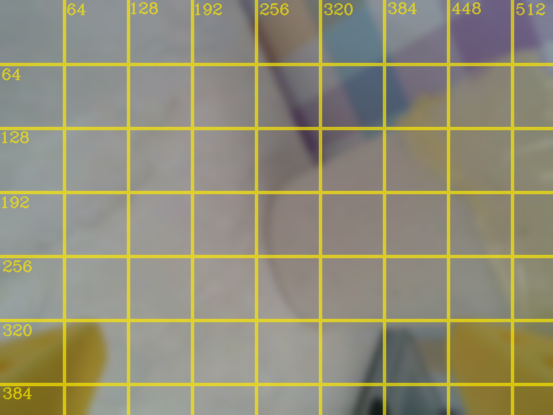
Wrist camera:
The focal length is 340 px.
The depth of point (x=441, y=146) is 294 millimetres.
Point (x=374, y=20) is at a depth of 534 millimetres.
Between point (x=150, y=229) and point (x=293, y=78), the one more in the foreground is point (x=150, y=229).
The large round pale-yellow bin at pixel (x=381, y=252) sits 329 millimetres from the camera.
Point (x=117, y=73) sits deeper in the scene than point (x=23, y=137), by 80 millimetres.
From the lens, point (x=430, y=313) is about 333 millimetres away.
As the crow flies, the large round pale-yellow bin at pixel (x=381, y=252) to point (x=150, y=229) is 216 millimetres.
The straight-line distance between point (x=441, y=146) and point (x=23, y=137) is 328 millimetres.
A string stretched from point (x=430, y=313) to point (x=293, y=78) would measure 465 millimetres.
